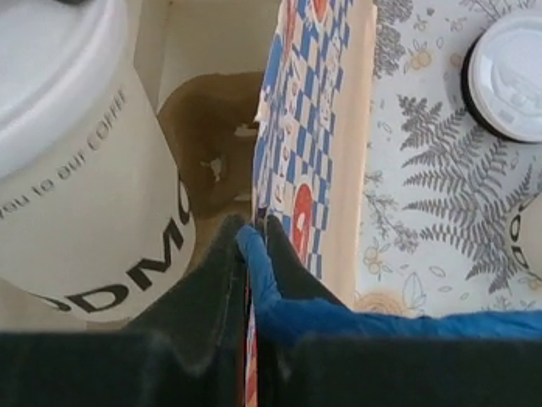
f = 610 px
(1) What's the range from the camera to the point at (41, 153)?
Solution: The distance from the camera to the point at (41, 153) comes out to 12.7 cm.
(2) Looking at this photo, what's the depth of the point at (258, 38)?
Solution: From the lens, the point at (258, 38) is about 43.3 cm away.
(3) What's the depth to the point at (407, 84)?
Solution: From where the picture was taken, the point at (407, 84) is about 45.0 cm away.
